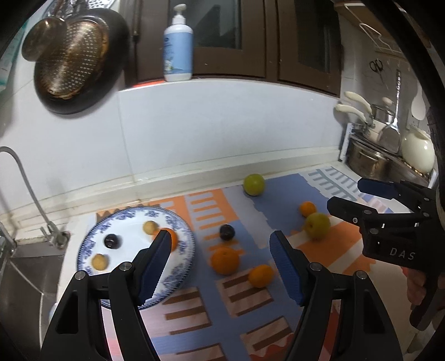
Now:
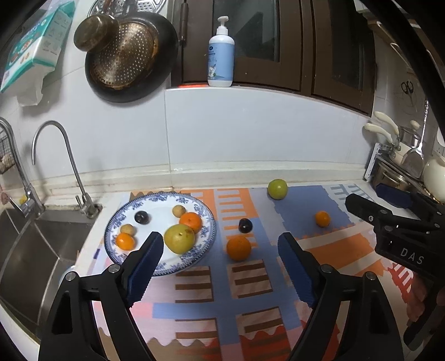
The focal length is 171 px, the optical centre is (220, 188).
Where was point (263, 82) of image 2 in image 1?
[226, 72]
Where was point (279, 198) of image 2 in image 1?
[257, 194]
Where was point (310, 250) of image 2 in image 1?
[300, 247]
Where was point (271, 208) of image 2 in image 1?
[251, 207]
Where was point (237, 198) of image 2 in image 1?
[212, 202]
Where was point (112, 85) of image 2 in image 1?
[60, 94]
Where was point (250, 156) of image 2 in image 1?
[219, 153]
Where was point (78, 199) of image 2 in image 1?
[43, 230]
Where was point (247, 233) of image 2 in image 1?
[230, 241]
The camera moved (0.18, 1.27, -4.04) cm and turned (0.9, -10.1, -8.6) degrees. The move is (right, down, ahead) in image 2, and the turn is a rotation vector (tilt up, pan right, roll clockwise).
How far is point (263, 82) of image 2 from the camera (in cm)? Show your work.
Match in image 1: (226, 72)
Lens distortion: too large to triangulate
Depth by eye ≈ 39.0 cm
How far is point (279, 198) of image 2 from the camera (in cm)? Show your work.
Match in image 1: (257, 194)
Lens distortion: small
Without the rotation = (257, 194) rotated by (-0.9, 10.1, 8.6) degrees = (288, 205)
Disparity in x = 288 − 279 = 9 px, too small to triangulate
Depth by eye ≈ 38.9 cm
